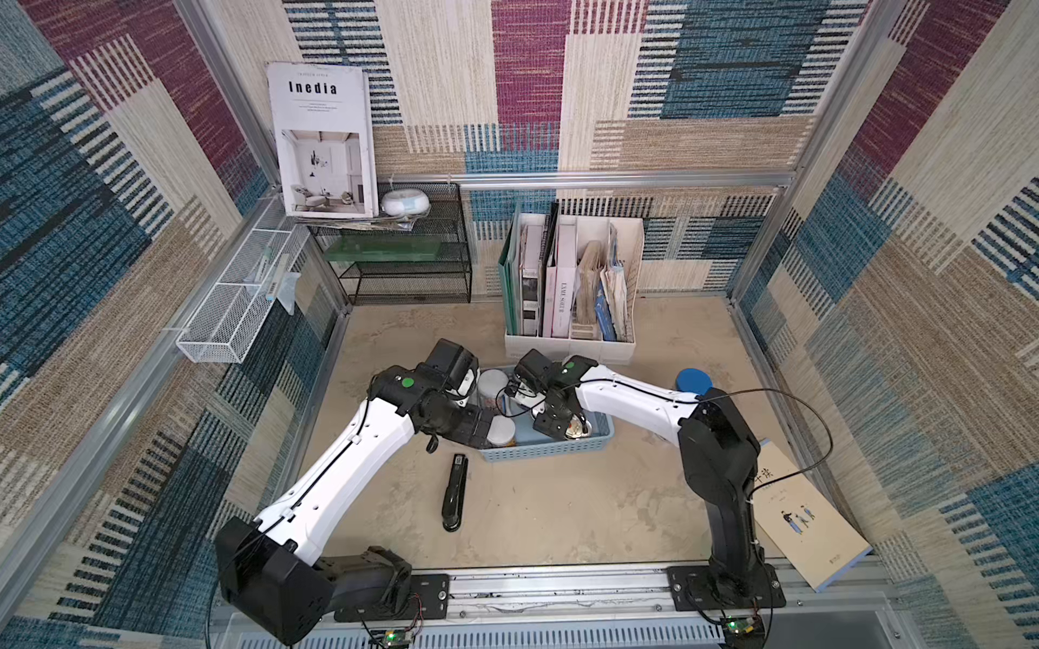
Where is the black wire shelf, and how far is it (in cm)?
(415, 248), 104.8 cm
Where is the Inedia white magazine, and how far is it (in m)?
(323, 113), 0.774 m
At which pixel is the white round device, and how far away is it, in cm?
(401, 202), 87.6 cm
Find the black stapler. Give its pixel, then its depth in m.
(453, 503), 0.819 m
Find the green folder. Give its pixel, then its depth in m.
(509, 263), 0.867 m
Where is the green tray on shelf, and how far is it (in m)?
(400, 248), 1.041 m
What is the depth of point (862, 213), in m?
0.799
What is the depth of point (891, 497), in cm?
75.3
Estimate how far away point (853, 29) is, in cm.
75.9
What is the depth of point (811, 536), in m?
0.815
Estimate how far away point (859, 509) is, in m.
0.824
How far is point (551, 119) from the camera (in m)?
0.870
